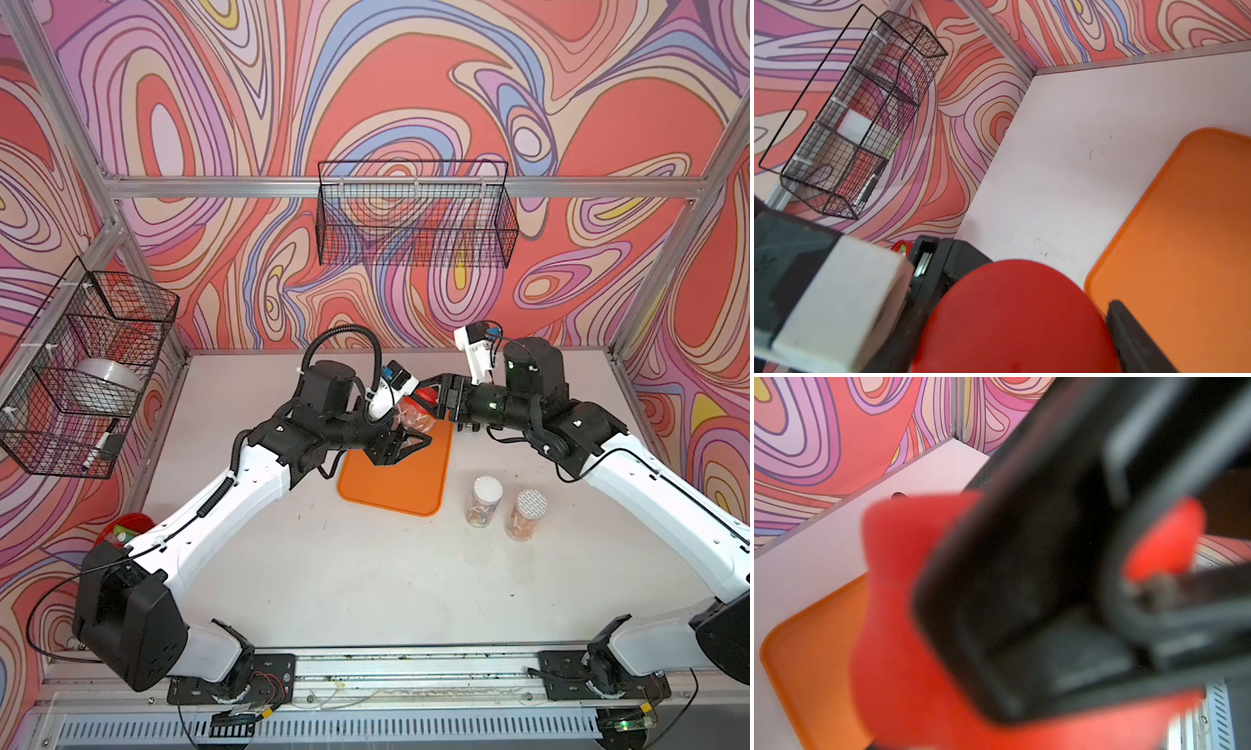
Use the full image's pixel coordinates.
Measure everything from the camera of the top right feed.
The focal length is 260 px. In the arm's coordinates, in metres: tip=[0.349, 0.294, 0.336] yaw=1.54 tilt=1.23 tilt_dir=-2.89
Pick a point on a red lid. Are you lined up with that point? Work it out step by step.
Red lid: pixel (1013, 338)
Going straight down, the gripper lands at: (1023, 316)
Gap right in the image ≈ 0.007 m (measured in the arm's xy plane; from this camera angle, the point appears left of the landing spot)
Gap up in the image ≈ -0.009 m
Image right, in the arm's axes = (cos(yaw), sin(yaw)) = (cos(1.54), sin(1.54)) = (0.031, 1.000)
Image up, in the arm's axes = (-sin(yaw), cos(yaw)) = (-1.000, 0.031)
Move = gap right × image right + gap up × image up = 0.007 × (0.031, 1.000) + (-0.009) × (-1.000, 0.031) = (0.009, 0.007) m
Goal = tip + move = (0.349, 0.294) + (0.009, 0.007) = (0.358, 0.301) m
Length of the move = √(0.009² + 0.007²) = 0.011 m
Lined up (within 0.02 m)? 0.011 < 0.02, so yes
